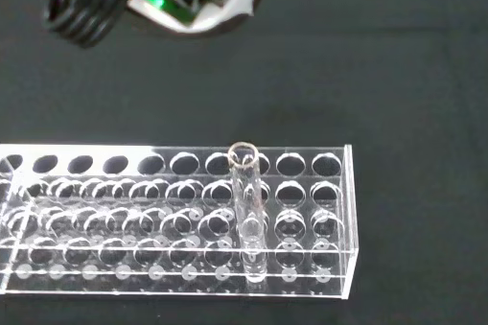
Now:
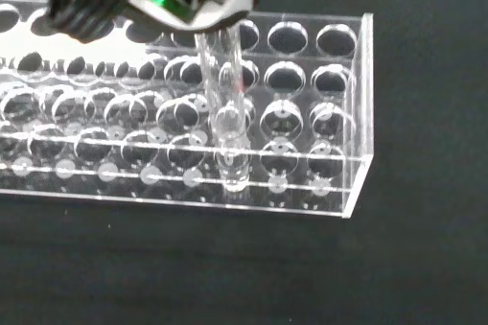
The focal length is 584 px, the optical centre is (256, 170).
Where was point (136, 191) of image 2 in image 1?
[178, 286]
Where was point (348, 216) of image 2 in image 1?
[346, 297]
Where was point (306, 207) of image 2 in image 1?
[312, 293]
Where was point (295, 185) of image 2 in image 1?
[303, 274]
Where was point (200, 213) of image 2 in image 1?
[229, 301]
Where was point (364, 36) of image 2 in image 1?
[346, 161]
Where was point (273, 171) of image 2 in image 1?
[285, 265]
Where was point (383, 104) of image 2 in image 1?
[366, 207]
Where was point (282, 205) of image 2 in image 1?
[293, 292]
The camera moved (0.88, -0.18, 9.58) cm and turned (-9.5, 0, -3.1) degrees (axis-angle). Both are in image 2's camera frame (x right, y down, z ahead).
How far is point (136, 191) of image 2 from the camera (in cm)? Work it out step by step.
Match in image 1: (178, 286)
Lens distortion: small
With the camera's turn undone = (178, 286) rotated by (9.5, 0, 3.1) degrees = (176, 183)
Parallax in x = 176 - 136 = 40 px
Pixels from centre = 176 - 256 = -80 px
Depth = (focal length * move right - pixels from centre * move ahead) / parallax = (584 * 0.88 - (-80) * 9.58) / 40 = (513.92 - (-766.4)) / 40 = 1280.32 / 40 = 32.0 cm
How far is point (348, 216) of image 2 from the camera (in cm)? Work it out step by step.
Match in image 1: (346, 297)
Lens distortion: small
With the camera's turn undone = (346, 297) rotated by (9.5, 0, 3.1) degrees = (340, 203)
Parallax in y = 203 - 216 = -13 px
Pixels from centre = 203 - 170 = 33 px
Depth = (focal length * move down - pixels from centre * move ahead) / parallax = (584 * (-0.18) - 33 * 9.58) / (-13) = (-105.12 - 316.14) / (-13) = -421.26 / (-13) = 32.4 cm
